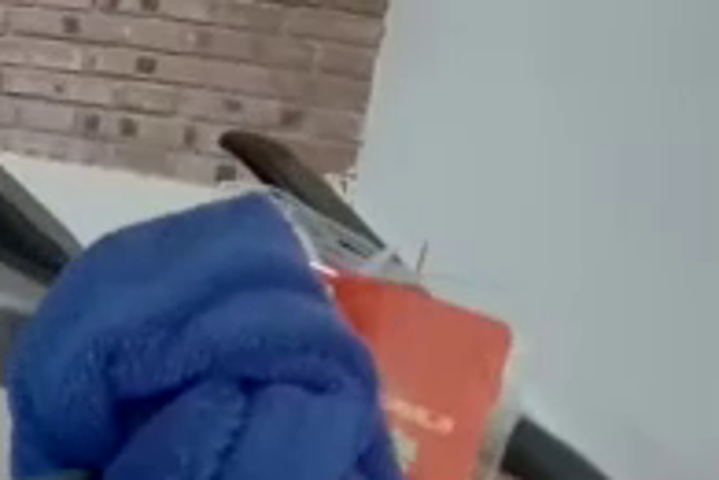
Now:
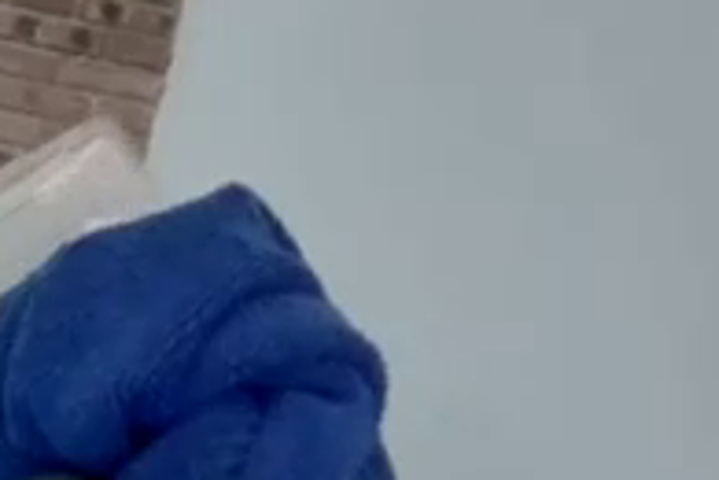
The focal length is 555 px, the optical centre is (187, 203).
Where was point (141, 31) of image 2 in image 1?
out of view
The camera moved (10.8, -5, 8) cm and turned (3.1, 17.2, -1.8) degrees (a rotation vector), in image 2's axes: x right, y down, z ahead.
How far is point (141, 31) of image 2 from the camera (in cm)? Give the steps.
In image 1: out of view, so can't triangulate
Depth ≈ 95.5 cm
